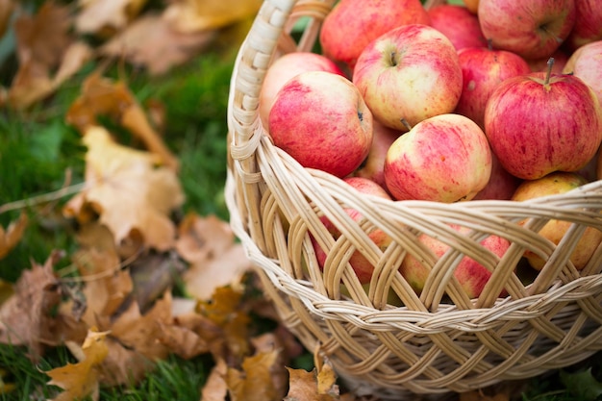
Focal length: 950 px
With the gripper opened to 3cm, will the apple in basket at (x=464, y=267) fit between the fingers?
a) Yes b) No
b)
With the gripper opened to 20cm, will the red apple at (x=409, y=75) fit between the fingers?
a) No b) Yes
b)
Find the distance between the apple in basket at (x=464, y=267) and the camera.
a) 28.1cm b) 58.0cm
b)
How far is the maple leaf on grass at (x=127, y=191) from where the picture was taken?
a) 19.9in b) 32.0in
b)
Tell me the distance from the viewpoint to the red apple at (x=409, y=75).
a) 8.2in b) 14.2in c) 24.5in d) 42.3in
c)
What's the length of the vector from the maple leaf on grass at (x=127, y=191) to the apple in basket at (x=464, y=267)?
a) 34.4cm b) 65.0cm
a)
